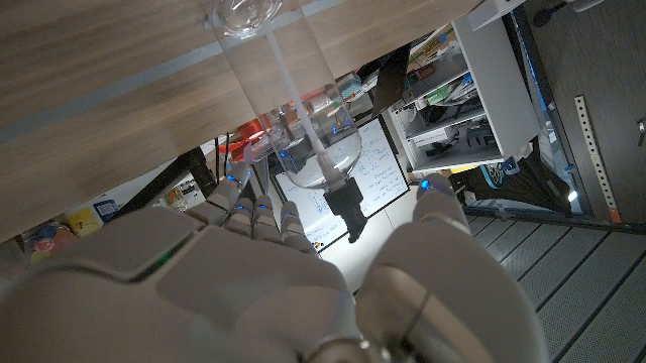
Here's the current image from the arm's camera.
How far off is the bottle at (295, 121) from whoever took this picture?
(A) 0.08 m (B) 0.17 m
Answer: (B)
Can you measure the spot at (507, 67) to the bottle at (295, 121)?
(A) 4.36 m (B) 2.06 m (C) 9.24 m
Answer: (B)
Tell which is farther away: the spot at (507, 67) or the spot at (358, 259).
(A) the spot at (358, 259) (B) the spot at (507, 67)
Answer: (A)
How far is the spot at (491, 204) away from the spot at (117, 106)?
(A) 0.75 m (B) 0.38 m (C) 1.48 m (D) 2.93 m
Answer: (D)
what's the real distance the spot at (152, 23) to the spot at (475, 200)
(A) 1.08 m (B) 1.76 m (C) 2.86 m
Answer: (C)
Compare the spot at (152, 23) with the spot at (425, 148): which one is closer to the camera?
(A) the spot at (425, 148) (B) the spot at (152, 23)
Answer: (B)
